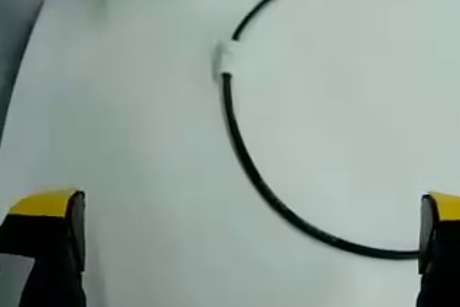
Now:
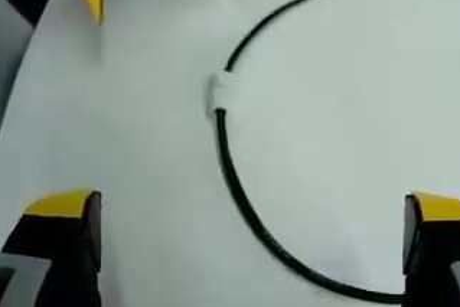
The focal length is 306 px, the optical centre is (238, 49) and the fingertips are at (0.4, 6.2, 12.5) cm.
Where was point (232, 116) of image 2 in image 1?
[238, 81]
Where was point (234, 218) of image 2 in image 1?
[237, 174]
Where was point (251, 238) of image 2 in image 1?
[253, 193]
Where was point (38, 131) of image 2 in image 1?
[49, 94]
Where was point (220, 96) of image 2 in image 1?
[226, 61]
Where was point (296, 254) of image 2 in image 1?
[291, 207]
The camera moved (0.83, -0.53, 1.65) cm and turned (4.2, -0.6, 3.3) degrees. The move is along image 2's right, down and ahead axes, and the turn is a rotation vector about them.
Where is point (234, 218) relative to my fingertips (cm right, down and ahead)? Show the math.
Same point in image 1: (237, 174)
Lens distortion: too large to triangulate
Depth ~ 16.2 cm
Right of the camera ~ -0.3 cm
Down from the camera ~ 10.1 cm
From the fingertips = (right, down, depth) - fingertips = (-0.3, 10.1, 16.2) - (0.4, 6.2, 12.5) = (-0.7, 3.9, 3.7) cm
Between the fingers? no
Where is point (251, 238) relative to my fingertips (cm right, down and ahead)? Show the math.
Same point in image 1: (253, 193)
Lens distortion: too large to triangulate
Depth ~ 15.1 cm
Right of the camera ~ 0.7 cm
Down from the camera ~ 10.9 cm
From the fingertips = (right, down, depth) - fingertips = (0.7, 10.9, 15.1) - (0.4, 6.2, 12.5) = (0.3, 4.7, 2.6) cm
Between the fingers? no
